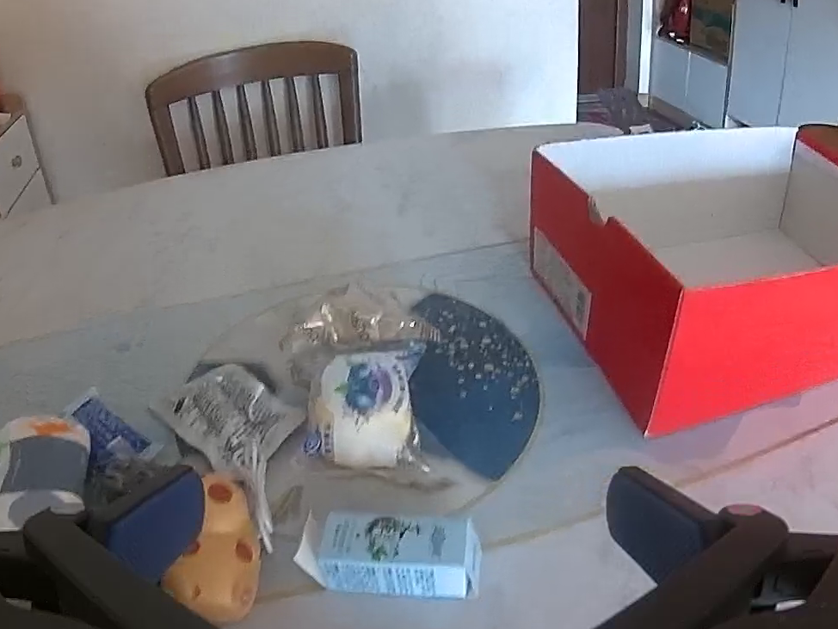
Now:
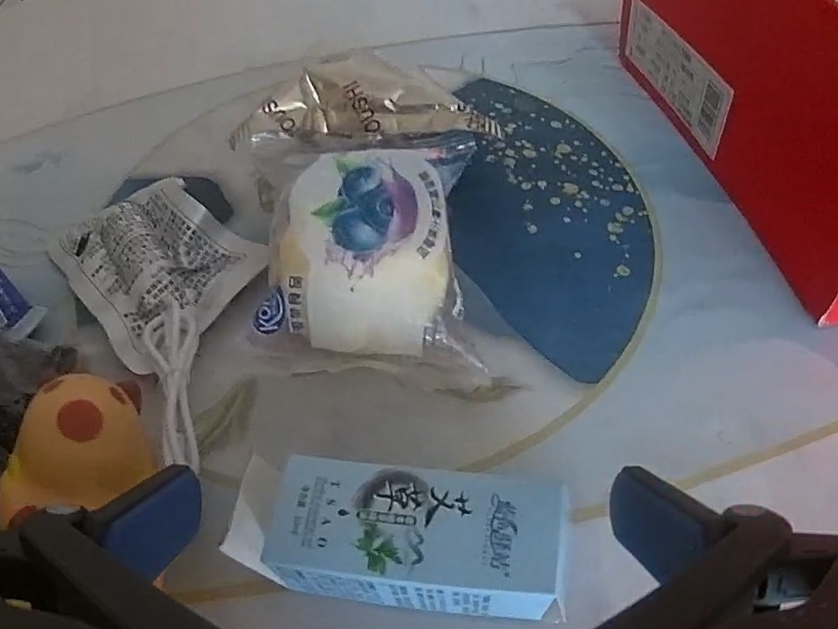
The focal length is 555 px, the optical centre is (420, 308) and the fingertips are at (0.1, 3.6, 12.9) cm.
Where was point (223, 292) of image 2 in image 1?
[278, 435]
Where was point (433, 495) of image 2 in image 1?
[402, 526]
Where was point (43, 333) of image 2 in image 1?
[163, 457]
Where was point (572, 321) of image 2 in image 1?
[485, 446]
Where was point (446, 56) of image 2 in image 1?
[410, 276]
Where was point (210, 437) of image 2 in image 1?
[276, 516]
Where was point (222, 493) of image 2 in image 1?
[287, 544]
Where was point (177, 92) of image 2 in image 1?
[225, 300]
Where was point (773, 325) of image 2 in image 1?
[615, 440]
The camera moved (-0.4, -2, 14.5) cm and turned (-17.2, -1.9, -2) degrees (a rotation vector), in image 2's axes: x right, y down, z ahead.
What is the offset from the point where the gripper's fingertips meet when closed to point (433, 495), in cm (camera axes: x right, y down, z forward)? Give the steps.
In image 1: (402, 526)
Lens distortion: too large to triangulate
Estimated depth ≈ 12.9 cm
Right of the camera ≈ 0.3 cm
Down from the camera ≈ 4.5 cm
From the fingertips = (right, down, depth) − fingertips = (0.3, 4.5, 12.9) − (0.1, 3.6, 12.9) = (0.2, 0.9, 0.0) cm
Between the fingers? yes
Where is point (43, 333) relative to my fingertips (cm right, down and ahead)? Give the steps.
In image 1: (163, 457)
Lens distortion: too large to triangulate
Estimated depth ≈ 19.6 cm
Right of the camera ≈ -16.0 cm
Down from the camera ≈ 1.0 cm
From the fingertips = (right, down, depth) − fingertips = (-16.0, 1.0, 19.6) − (0.1, 3.6, 12.9) = (-16.1, -2.6, 6.7) cm
Between the fingers? no
